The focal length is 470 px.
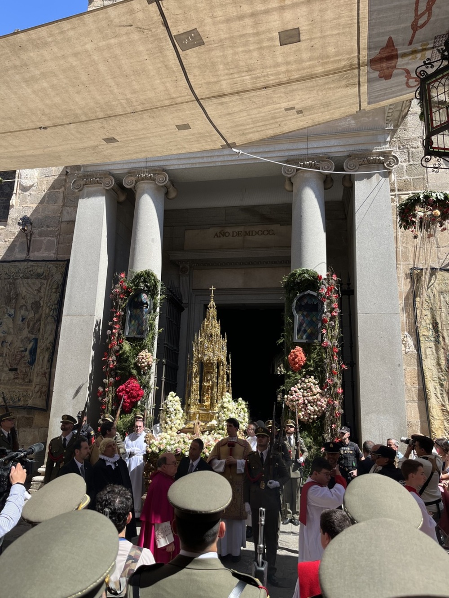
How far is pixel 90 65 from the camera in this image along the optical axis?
4.37m

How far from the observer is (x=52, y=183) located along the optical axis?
14.6m

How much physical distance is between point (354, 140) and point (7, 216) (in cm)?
1054

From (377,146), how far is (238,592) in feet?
35.8

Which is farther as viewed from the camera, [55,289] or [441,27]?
[55,289]

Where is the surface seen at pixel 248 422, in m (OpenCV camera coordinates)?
(0.56, 2.87, 11.03)

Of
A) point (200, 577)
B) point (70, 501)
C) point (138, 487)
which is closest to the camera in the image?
point (200, 577)

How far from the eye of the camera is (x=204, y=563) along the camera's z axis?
82.0 inches

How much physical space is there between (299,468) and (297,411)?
149cm

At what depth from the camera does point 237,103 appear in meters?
4.94

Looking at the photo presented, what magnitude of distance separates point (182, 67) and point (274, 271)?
10.5 m

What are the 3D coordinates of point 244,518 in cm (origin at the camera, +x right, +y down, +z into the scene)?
(27, 306, 662)

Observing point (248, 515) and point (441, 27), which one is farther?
point (248, 515)

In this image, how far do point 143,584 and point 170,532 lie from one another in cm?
314

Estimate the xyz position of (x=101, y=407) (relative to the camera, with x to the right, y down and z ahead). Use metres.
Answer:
(-2.81, 2.48, 10.86)

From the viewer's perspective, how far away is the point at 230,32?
13.4 ft

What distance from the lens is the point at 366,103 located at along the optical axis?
16.8ft

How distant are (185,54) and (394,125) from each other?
27.7ft

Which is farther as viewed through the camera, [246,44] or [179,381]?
[179,381]

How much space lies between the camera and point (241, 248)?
14781 mm

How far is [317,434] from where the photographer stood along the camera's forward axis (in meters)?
9.52

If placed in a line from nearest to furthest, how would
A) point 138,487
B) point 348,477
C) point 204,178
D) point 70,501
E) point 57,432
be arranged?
point 70,501 → point 348,477 → point 138,487 → point 57,432 → point 204,178

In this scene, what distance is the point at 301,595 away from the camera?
2.61 metres
